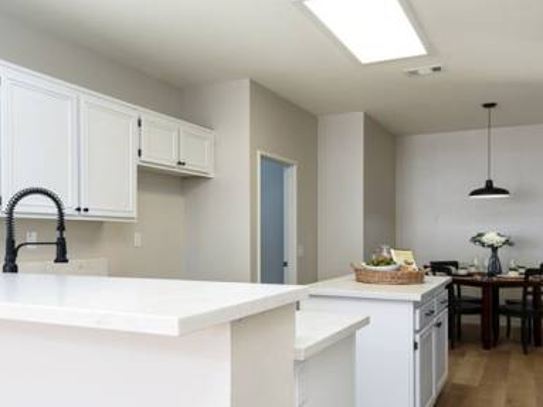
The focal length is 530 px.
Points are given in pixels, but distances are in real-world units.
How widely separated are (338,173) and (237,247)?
6.95 ft

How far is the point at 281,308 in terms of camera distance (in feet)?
4.53

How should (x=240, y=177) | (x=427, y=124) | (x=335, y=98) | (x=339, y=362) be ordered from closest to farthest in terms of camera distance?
(x=339, y=362)
(x=240, y=177)
(x=335, y=98)
(x=427, y=124)

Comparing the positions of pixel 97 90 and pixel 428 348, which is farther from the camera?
pixel 97 90

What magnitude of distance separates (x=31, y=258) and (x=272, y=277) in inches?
106

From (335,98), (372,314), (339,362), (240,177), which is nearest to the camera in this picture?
(339,362)

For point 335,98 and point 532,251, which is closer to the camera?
point 335,98

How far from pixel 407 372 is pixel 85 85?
2.96 meters

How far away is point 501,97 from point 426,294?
3.40 meters

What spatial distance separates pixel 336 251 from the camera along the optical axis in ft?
20.6

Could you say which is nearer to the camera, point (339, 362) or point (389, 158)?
point (339, 362)

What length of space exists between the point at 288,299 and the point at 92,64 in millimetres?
3368

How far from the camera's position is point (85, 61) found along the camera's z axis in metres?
3.95

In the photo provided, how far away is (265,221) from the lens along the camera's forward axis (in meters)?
5.38

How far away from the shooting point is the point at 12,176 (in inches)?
106

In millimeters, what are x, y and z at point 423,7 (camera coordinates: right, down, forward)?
(925, -1202, 3489)

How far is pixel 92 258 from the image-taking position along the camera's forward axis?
3807mm

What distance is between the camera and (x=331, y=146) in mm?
6449

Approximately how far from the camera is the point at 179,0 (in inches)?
128

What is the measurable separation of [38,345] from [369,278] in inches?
96.3

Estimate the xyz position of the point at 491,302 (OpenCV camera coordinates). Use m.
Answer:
(2.38, 1.10, 5.99)

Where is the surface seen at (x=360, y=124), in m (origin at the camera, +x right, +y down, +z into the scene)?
(1.01, -0.90, 6.33)

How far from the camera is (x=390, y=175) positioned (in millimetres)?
7654
